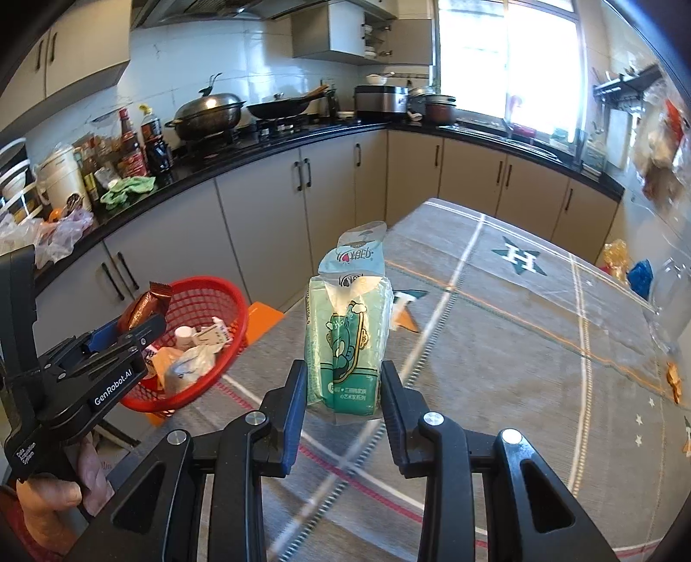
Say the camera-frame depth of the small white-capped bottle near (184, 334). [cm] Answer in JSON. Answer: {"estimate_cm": 34.2}
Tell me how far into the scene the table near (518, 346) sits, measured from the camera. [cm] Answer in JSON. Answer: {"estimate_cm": 24.3}
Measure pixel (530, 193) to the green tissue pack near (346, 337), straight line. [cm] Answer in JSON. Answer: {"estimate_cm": 150.2}
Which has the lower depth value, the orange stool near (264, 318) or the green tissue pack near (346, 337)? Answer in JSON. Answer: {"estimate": "green tissue pack"}
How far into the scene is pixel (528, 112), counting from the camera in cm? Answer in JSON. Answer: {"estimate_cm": 109.2}
